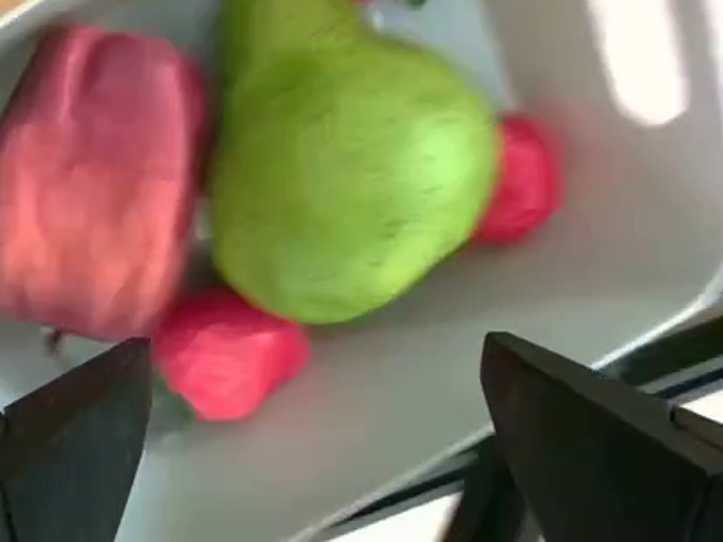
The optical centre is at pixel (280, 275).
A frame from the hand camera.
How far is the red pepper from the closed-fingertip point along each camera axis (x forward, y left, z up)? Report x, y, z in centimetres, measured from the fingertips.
(1.9, 5.3, 3.7)
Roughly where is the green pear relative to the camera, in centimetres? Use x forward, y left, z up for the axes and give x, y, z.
(12.8, -1.5, 2.7)
